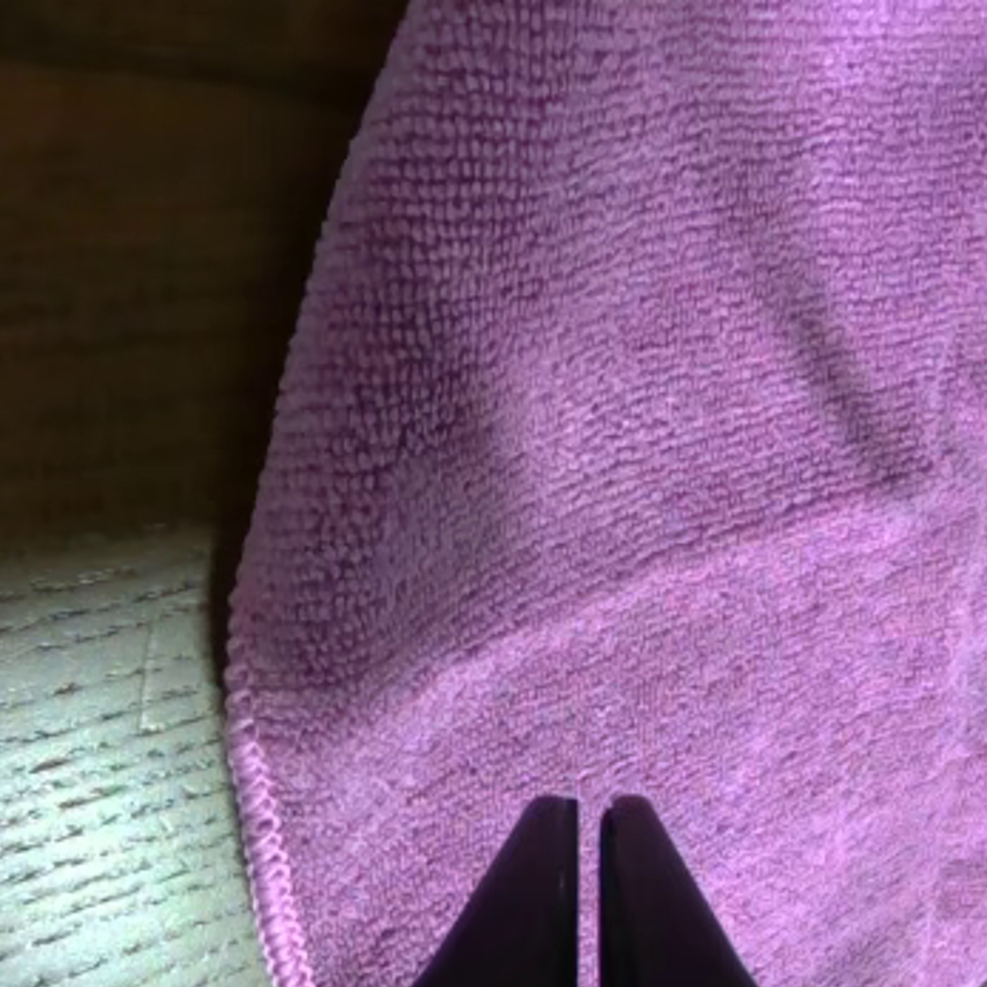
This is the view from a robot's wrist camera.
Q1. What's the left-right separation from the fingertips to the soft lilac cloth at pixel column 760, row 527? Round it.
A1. The lateral move that lines the hand up with the soft lilac cloth at pixel column 760, row 527 is 3 cm right.

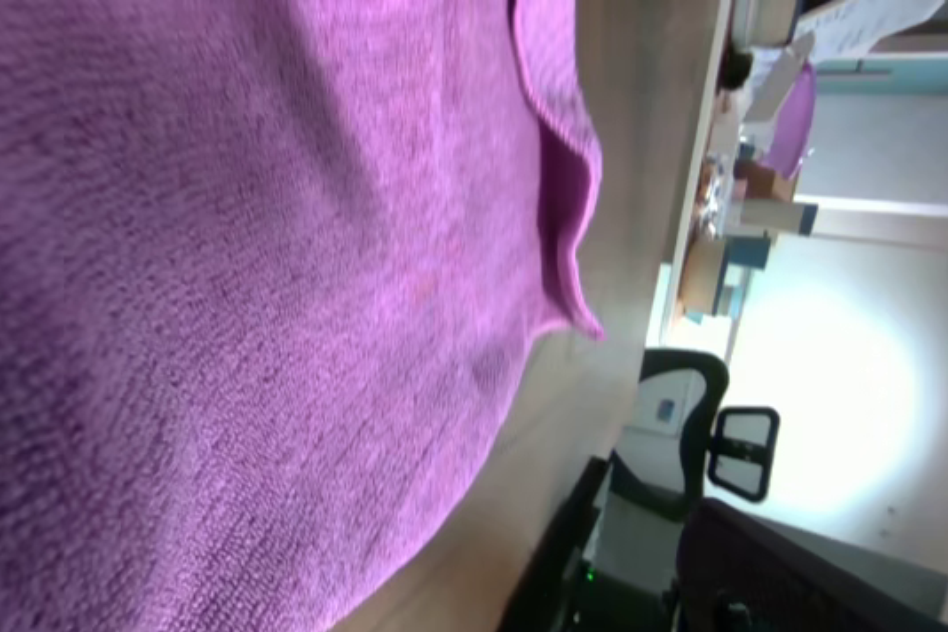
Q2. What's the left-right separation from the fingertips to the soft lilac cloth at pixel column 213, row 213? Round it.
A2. The lateral move that lines the hand up with the soft lilac cloth at pixel column 213, row 213 is 3 cm left.

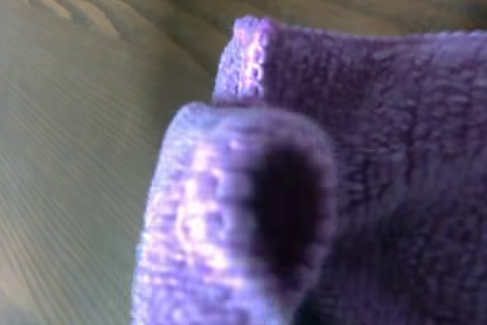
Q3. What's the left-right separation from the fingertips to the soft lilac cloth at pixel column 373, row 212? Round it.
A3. The lateral move that lines the hand up with the soft lilac cloth at pixel column 373, row 212 is 3 cm right.

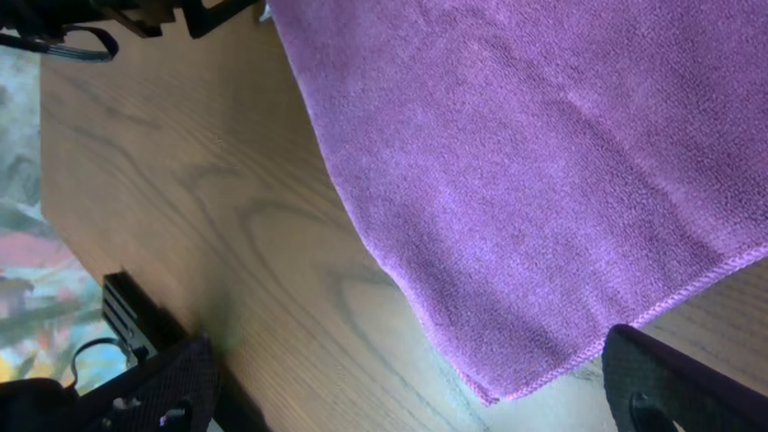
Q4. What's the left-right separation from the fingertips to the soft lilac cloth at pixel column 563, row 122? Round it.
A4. The lateral move that lines the hand up with the soft lilac cloth at pixel column 563, row 122 is 7 cm right.

